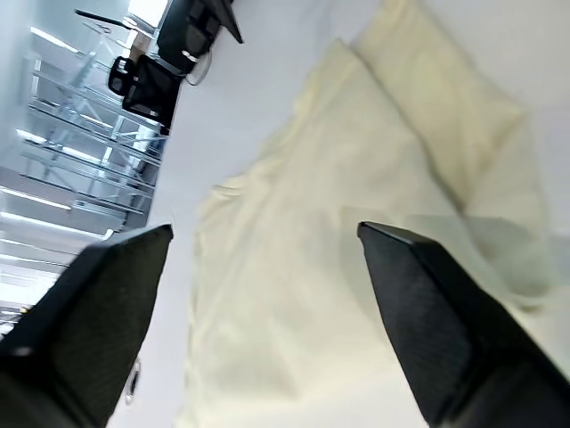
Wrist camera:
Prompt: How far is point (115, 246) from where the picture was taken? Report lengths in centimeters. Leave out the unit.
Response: 7

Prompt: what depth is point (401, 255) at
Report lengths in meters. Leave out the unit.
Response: 0.07

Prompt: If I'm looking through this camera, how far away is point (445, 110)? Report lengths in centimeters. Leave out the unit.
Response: 14

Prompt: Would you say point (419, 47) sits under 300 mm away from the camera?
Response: Yes.

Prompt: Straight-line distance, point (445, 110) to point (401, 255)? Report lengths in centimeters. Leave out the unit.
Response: 11

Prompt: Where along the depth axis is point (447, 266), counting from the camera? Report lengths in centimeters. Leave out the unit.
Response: 6

